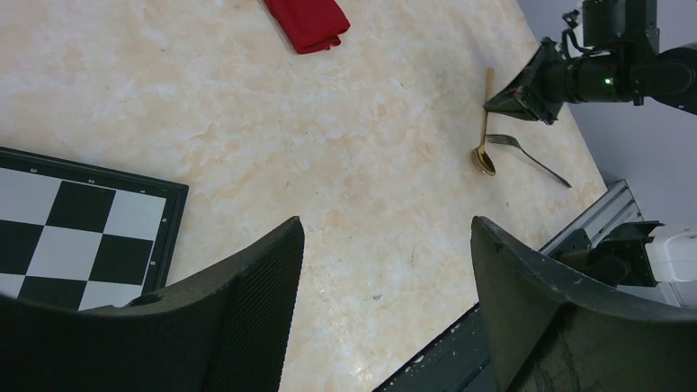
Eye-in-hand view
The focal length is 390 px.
Question: Measure how far the red cloth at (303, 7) is from the gripper's fingertips.
Answer: roughly 40cm

